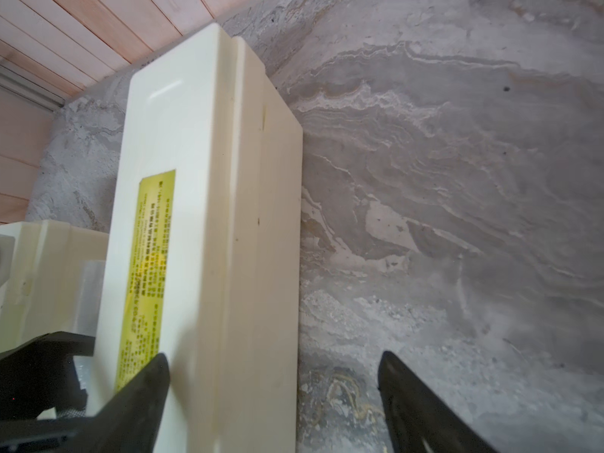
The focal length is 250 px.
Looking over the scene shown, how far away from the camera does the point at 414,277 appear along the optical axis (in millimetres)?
154

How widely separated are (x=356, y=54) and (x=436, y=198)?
0.12m

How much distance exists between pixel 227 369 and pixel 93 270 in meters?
0.21

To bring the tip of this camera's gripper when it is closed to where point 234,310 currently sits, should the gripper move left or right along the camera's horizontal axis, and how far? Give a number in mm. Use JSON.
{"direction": "left", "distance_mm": 21}

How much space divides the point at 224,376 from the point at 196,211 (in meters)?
0.07

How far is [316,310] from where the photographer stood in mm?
174

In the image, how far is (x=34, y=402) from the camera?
0.447ft

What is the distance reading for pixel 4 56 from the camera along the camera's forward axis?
0.40 metres

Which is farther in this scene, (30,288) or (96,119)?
(96,119)

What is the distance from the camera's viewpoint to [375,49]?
0.19 metres

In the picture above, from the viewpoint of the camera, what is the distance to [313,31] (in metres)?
0.22

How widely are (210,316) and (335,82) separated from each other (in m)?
0.18

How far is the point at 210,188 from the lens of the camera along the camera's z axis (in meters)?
0.11

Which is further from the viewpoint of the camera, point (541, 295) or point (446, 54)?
point (446, 54)

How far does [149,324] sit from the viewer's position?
4.27 inches

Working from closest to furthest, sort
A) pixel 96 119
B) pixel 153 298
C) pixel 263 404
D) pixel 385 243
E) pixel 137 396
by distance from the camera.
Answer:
pixel 137 396 < pixel 153 298 < pixel 263 404 < pixel 385 243 < pixel 96 119

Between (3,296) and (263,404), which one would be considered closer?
(263,404)

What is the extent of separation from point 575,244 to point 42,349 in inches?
11.44

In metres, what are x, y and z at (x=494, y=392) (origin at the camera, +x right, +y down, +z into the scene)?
(0.090, 0.073, 0.131)

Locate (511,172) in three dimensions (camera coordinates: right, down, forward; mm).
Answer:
(108, -26, 144)

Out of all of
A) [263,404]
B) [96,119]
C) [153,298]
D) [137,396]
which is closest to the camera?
[137,396]

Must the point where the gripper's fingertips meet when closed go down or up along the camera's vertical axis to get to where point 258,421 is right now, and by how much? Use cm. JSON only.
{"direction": "down", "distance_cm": 4.1}

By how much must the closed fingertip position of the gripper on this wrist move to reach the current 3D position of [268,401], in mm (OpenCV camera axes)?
(-9, 38, 40)

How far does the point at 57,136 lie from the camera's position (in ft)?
1.52

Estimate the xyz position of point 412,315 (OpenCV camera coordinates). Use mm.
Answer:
(61, 47, 151)

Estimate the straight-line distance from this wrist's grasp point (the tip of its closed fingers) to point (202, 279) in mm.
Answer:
44

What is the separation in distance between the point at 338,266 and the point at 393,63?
0.14 metres
